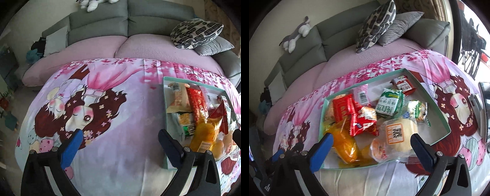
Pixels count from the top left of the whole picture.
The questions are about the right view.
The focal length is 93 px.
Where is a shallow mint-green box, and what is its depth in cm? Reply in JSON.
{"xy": [439, 112], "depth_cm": 15.8}
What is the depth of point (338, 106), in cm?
22.8
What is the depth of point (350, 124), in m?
0.151
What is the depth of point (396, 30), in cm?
41.2
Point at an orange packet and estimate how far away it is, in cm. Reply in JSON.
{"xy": [345, 143], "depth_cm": 15.4}
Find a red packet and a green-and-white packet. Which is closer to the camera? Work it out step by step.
Red packet: pixel (361, 120), depth ≈ 15.8 cm
Green-and-white packet: pixel (388, 104), depth ≈ 18.4 cm
Depths: 15.8 < 18.4
Answer: red packet
